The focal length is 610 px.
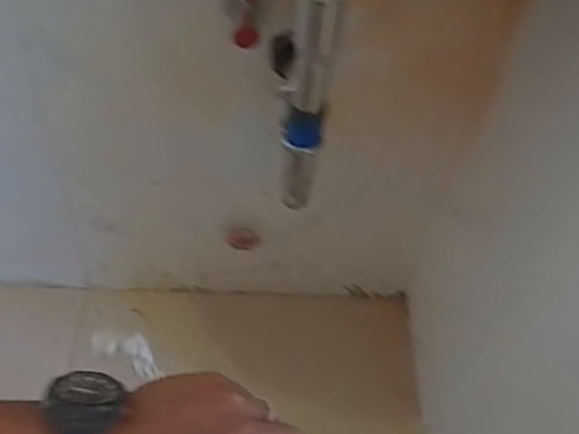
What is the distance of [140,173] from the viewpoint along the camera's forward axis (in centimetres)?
99.4

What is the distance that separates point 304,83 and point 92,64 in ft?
1.439

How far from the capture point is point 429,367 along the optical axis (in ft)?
3.107

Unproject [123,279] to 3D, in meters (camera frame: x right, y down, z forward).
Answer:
(-0.291, 0.110, 1.051)

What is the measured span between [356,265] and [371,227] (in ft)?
0.254

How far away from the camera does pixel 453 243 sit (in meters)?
0.986

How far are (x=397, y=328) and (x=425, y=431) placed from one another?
182mm

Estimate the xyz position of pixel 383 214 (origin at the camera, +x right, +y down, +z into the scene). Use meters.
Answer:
(0.150, -0.004, 1.018)

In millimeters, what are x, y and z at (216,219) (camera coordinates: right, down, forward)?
(-122, 4, 1022)

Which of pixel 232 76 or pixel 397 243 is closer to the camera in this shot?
pixel 232 76

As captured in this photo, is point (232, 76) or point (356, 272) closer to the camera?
point (232, 76)

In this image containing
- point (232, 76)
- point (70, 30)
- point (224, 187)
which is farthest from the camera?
point (224, 187)

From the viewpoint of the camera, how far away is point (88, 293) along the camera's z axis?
106.2cm

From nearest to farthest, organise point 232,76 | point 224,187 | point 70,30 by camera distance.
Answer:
point 70,30
point 232,76
point 224,187

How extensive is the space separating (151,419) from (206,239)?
72.3 centimetres

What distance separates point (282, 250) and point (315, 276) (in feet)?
0.264

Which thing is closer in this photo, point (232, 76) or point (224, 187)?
point (232, 76)

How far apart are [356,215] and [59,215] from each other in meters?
0.496

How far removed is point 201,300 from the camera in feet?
3.480

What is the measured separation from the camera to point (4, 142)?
0.916 meters

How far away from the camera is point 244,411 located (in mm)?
325

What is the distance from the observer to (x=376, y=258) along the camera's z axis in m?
1.058

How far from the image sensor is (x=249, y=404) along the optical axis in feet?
1.086
